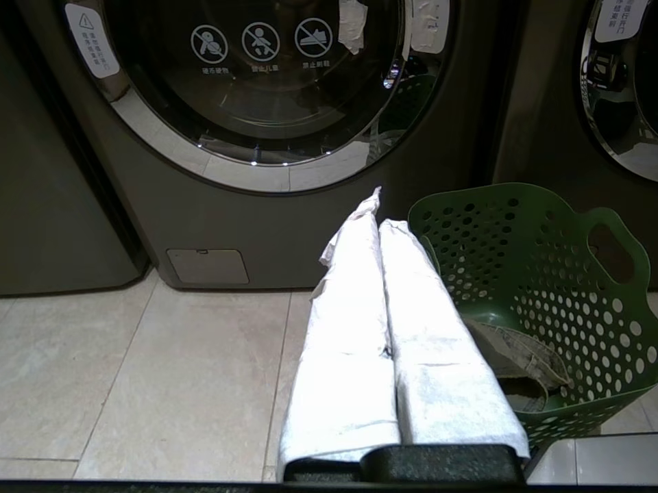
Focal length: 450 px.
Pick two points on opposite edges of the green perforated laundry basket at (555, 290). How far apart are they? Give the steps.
Actual span ≈ 38.9 cm
Opposite edges: (497, 185), (621, 408)
Span in pixels = √((621 - 497)² + (408 - 185)²) = 255 px
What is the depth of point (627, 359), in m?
0.613
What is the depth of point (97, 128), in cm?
73.2
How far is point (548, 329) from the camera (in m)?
0.797
